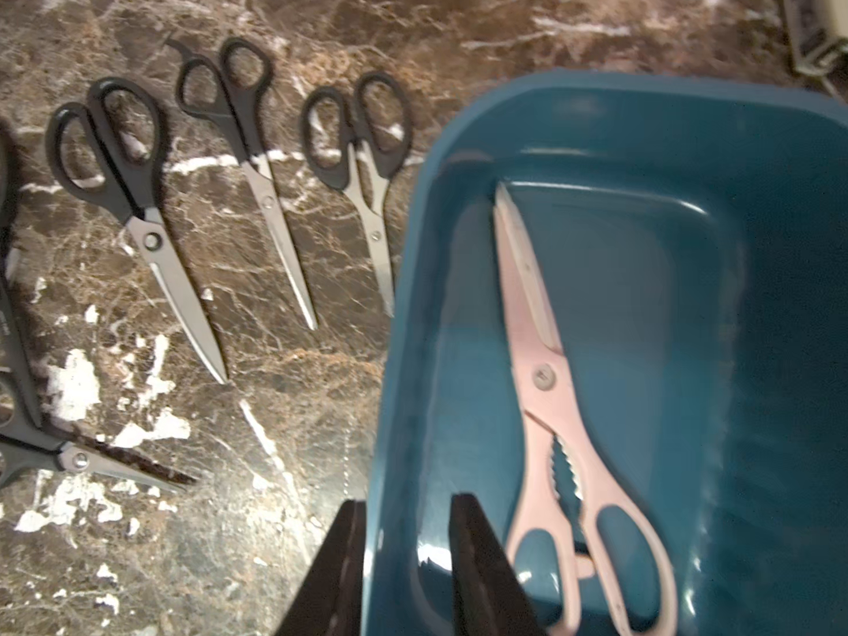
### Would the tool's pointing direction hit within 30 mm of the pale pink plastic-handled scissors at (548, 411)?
No

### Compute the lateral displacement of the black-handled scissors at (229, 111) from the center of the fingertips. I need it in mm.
99 to the left

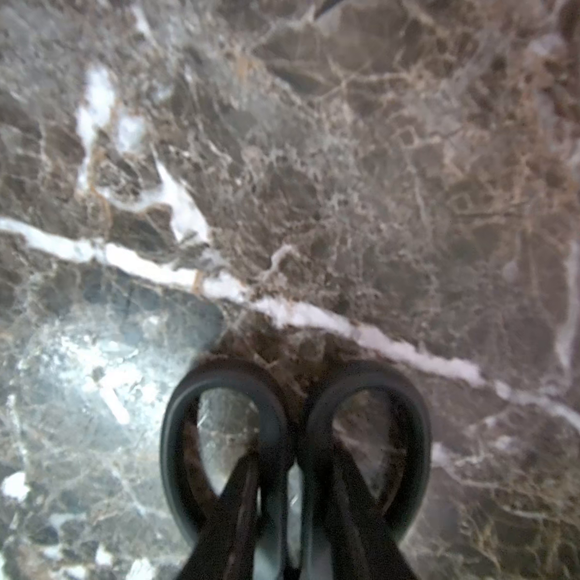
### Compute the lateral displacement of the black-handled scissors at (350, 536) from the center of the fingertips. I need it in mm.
9 to the right

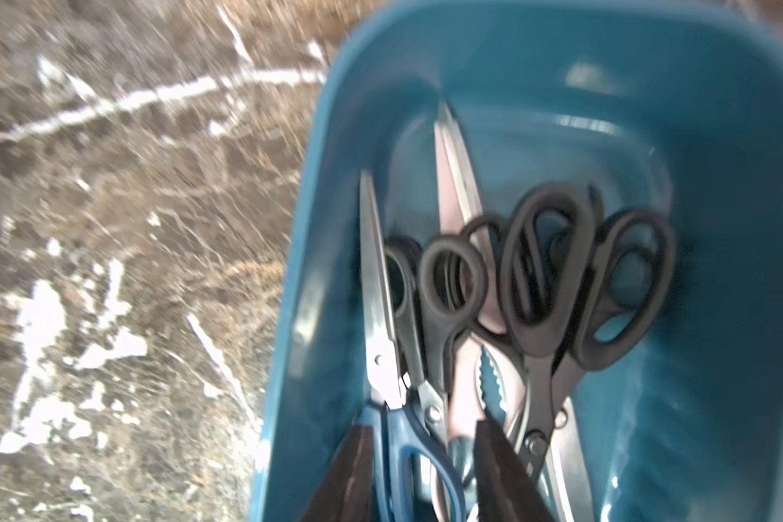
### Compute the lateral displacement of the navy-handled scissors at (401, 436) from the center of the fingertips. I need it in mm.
12 to the left

